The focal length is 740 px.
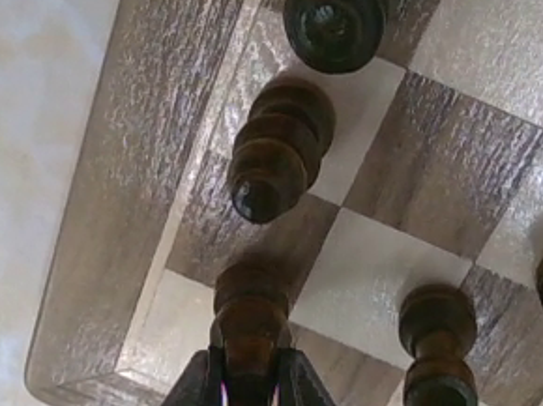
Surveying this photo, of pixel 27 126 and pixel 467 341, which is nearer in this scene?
pixel 467 341

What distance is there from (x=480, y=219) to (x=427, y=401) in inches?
1.56

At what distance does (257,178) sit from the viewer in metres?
0.110

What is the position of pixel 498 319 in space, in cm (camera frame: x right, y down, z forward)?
(4.9, 2.5, 15.6)

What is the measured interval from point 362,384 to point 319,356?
0.040ft

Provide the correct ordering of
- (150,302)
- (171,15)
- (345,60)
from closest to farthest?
1. (345,60)
2. (171,15)
3. (150,302)

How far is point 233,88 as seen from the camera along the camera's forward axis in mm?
147

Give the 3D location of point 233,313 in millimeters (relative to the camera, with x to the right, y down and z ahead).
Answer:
(-8, 22, 147)

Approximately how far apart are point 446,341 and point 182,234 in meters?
0.061

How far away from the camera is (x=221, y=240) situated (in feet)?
0.526

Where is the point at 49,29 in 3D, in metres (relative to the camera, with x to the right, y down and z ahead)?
(-0.052, -0.040, 0.174)

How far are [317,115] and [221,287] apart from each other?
1.81 inches

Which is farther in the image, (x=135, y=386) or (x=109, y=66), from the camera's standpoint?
(x=135, y=386)

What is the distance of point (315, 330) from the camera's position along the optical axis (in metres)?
0.165

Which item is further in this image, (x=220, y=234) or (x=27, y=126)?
(x=27, y=126)

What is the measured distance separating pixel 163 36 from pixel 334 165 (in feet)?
0.137

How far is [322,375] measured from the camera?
169mm

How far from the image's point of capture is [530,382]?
0.161 meters

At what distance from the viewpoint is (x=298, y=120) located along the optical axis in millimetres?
125

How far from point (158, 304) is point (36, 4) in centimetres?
7.4

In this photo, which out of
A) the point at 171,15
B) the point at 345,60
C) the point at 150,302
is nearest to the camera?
the point at 345,60

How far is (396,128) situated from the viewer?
5.68 inches

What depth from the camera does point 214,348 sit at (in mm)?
140
